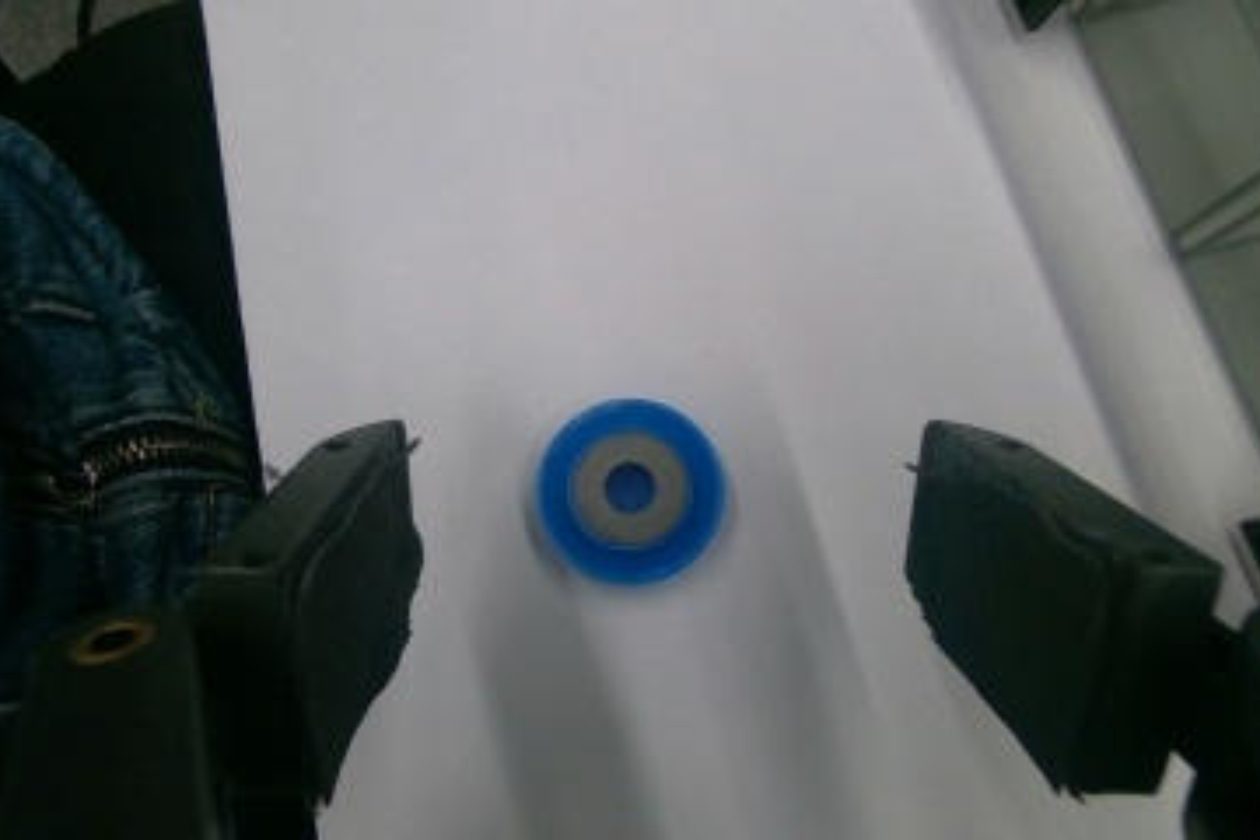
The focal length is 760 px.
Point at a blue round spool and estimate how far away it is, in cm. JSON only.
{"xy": [628, 565], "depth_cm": 11.6}
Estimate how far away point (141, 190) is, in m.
0.244
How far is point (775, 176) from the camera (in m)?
0.138
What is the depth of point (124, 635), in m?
0.062
